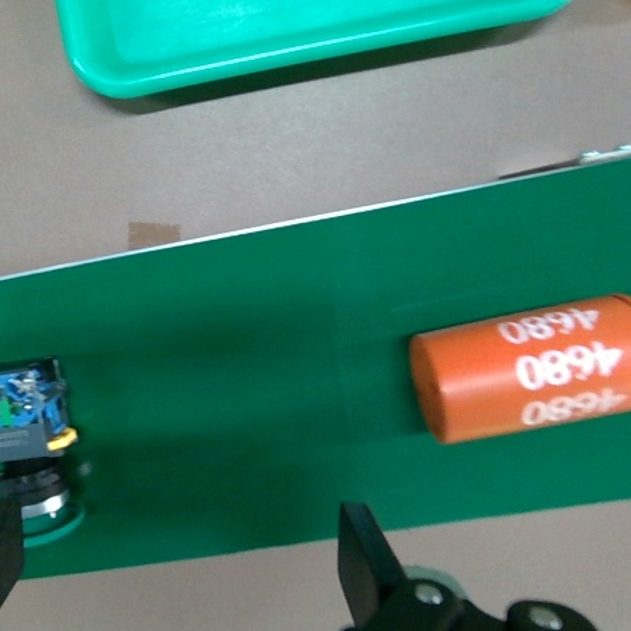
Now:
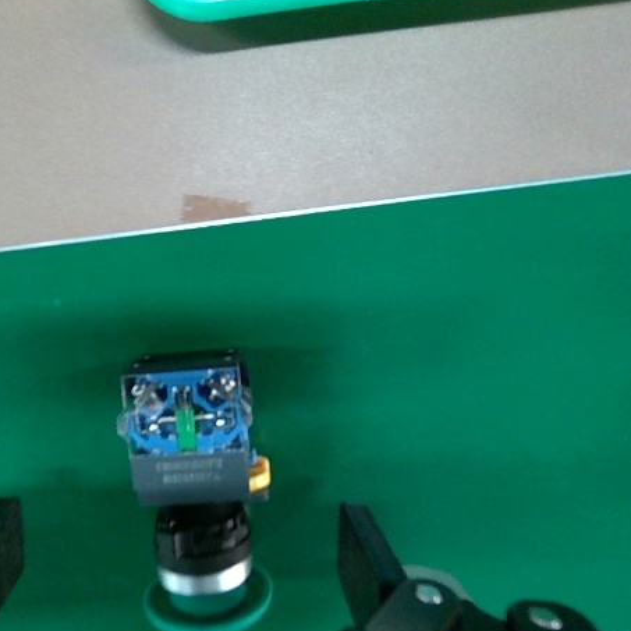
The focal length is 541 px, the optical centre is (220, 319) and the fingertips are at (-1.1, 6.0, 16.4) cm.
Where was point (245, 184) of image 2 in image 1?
[175, 211]
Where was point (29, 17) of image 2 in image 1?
[1, 97]
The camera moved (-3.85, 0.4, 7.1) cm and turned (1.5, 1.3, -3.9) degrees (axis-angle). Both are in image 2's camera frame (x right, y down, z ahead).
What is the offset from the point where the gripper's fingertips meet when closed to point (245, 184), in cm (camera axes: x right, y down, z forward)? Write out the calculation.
Match in image 1: (175, 211)
Lens distortion: small
Without the rotation = (175, 211) rotated by (-1.5, -1.3, 3.9) degrees = (170, 222)
Disparity in x = 170 - 245 = -75 px
Pixels from centre = 170 - 220 = -50 px
Depth = (focal length * move right - pixels from centre * move ahead) / disparity = (541 * (-3.85) - (-50) * 7.1) / (-75) = (-2082.85 - (-355)) / (-75) = -1727.85 / (-75) = 23.0 cm
Right of the camera = (x - centre x) * depth / focal length = (245 - 220) * 23.0 / 541 = 1.1 cm
Down from the camera = (y - centre y) * depth / focal length = (184 - 319) * 23.0 / 541 = -5.7 cm
From the fingertips = (right, down, depth) - fingertips = (1.1, -5.7, 23.0) - (-1.1, 6.0, 16.4) = (2.2, -11.7, 6.6) cm
Between the fingers? no
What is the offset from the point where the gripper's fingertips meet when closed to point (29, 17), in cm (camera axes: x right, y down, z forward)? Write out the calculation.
Match in image 1: (1, 97)
Lens distortion: small
Without the rotation = (1, 97) rotated by (-1.5, -1.3, 3.9) degrees = (4, 97)
Disparity in y = 97 - 17 = 80 px
Pixels from centre = 97 - 319 = -222 px
Depth = (focal length * move down - pixels from centre * move ahead) / disparity = (541 * 0.4 - (-222) * 7.1) / 80 = (216.4 - (-1576.2)) / 80 = 1792.6 / 80 = 22.4 cm
Right of the camera ~ -8.0 cm
Down from the camera ~ -12.6 cm
From the fingertips = (right, down, depth) - fingertips = (-8.0, -12.6, 22.4) - (-1.1, 6.0, 16.4) = (-6.9, -18.6, 6.0) cm
Between the fingers? no
